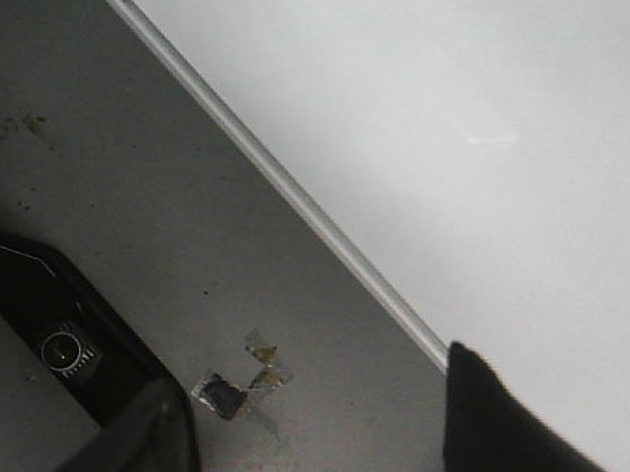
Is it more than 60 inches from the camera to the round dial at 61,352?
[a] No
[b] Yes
[a] No
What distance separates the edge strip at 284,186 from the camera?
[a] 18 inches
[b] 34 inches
[a] 18 inches
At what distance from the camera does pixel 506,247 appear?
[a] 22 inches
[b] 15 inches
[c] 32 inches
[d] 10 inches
[b] 15 inches
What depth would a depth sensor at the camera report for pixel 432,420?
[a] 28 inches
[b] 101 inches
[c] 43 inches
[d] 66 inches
[c] 43 inches
